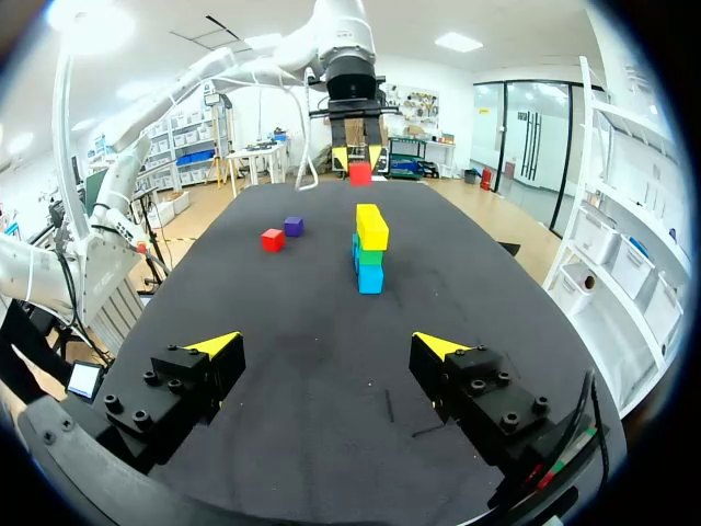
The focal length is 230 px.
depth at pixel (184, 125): 329.5 centimetres
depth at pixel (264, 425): 15.7 centimetres
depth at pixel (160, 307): 27.2 centimetres
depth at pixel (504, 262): 36.9 centimetres
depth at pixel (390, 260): 38.2 centimetres
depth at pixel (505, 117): 293.0 centimetres
